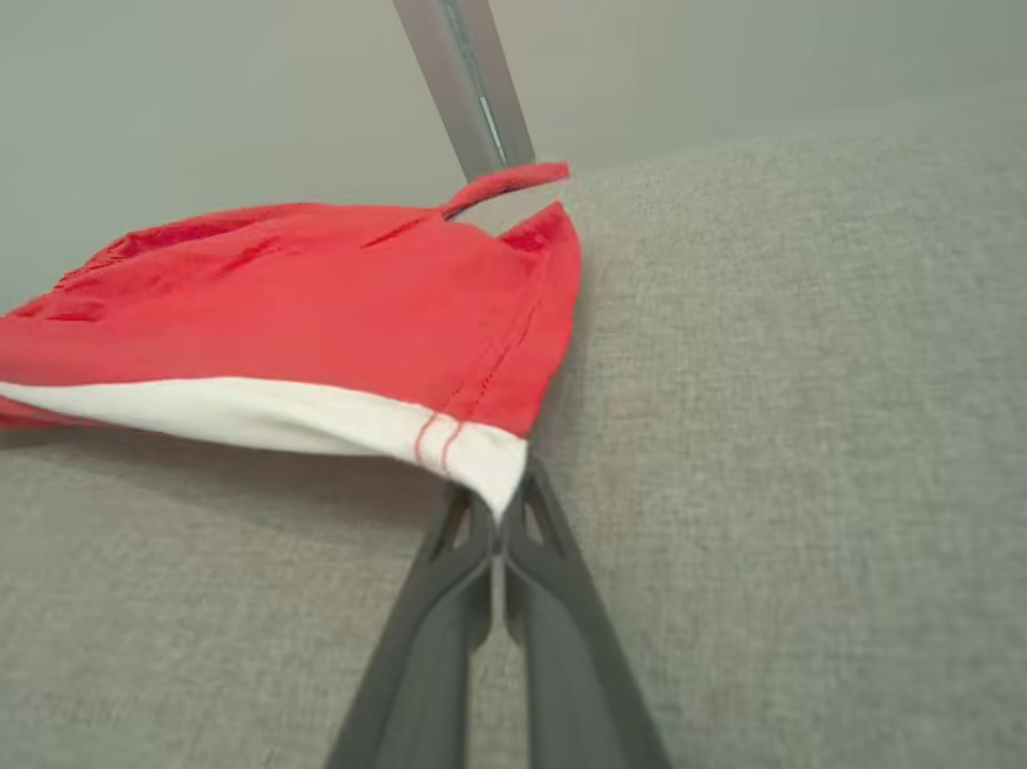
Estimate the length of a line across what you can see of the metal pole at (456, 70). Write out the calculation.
Actual size ≈ 6.6 cm
Edge pixels: (424, 81), (504, 56)
Apparent size = sqrt((504 - 424)^2 + (81 - 56)^2) = 84 px
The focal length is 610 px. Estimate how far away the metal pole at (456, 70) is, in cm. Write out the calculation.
Distance from the camera = focal length * actual size / apparent size = 610 * 6.6 / 84 = 47.9 cm
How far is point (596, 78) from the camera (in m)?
0.449
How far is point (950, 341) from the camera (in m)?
0.125
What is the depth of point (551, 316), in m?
0.164
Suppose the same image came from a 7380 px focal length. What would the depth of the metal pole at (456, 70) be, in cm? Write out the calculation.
Distance from the camera = focal length * actual size / apparent size = 7380 * 6.6 / 84 = 579.9 cm
